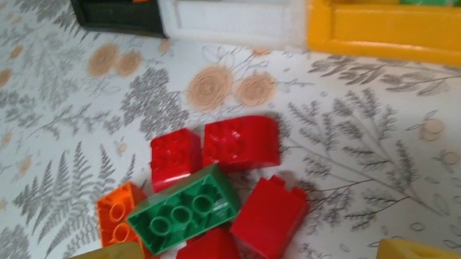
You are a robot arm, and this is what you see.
**Question:** Cutting away the image from the bottom up, is the green brick @ (202, 201) gone before the red lego @ (242, 143)?
[1] yes
[2] no
**Answer:** 1

**Question:** If you slide a sheet of paper up over the printed photo from its bottom edge, which of the red lego @ (242, 143) or the green brick @ (202, 201) gets hidden first?
[1] the green brick
[2] the red lego
**Answer:** 1

